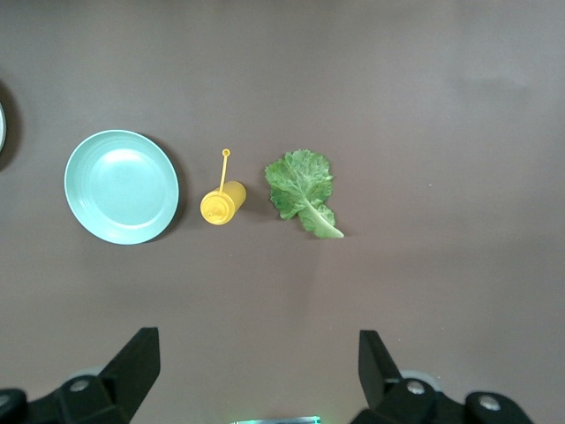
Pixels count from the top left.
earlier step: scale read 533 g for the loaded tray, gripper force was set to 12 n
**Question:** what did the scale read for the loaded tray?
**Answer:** 533 g

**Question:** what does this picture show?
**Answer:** it's a view from above of a plate, a yellow bottle and a leafy green on a grey-brown surface, with black gripper fingers at the bottom.

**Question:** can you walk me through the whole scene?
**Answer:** a mint-green plate, a small yellow bottle with a cap on a strap, and a green leaf are lined up on a plain grey-brown surface. two black gripper fingers reach in from the bottom corners, and bits of other objects peek in at the left and bottom edges.

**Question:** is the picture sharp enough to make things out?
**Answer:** yeah, it's reasonably clear, with soft shadows and a bit of glare on the shiny surfaces.

**Question:** Give an estimate of the distance between the green lettuce leaf at (300, 187) and the mint-green plate at (122, 186).
**Answer:** Roughly 0.317 m in a straight line.

